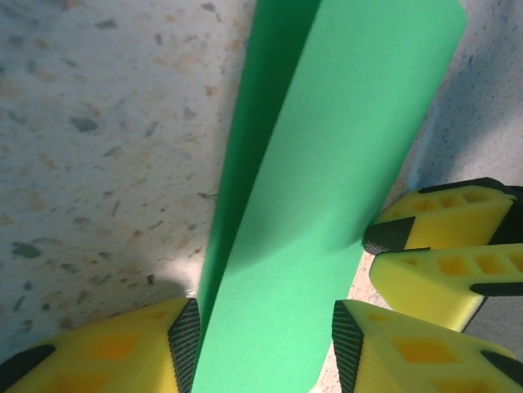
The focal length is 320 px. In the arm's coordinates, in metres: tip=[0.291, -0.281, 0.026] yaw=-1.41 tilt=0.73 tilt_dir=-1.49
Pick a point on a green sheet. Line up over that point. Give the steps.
Green sheet: pixel (374, 59)
Spot straight below the gripper: (235, 284)
Gap right in the image ≈ 0.057 m
Gap up in the image ≈ 0.064 m
Image right, in the arm's axes = (cos(yaw), sin(yaw)) = (cos(-1.41), sin(-1.41)) = (0.160, -0.987)
Image up, in the arm's axes = (-sin(yaw), cos(yaw)) = (0.987, 0.160)
Move = gap right × image right + gap up × image up = 0.057 × (0.160, -0.987) + 0.064 × (0.987, 0.160) = (0.072, -0.046) m
New position = tip + move = (0.291, -0.281) + (0.072, -0.046) = (0.363, -0.327) m
Length of the move = √(0.072² + (-0.046)²) = 0.085 m
Lined up before the move (within 0.02 m)? 0.085 ≥ 0.02, so no
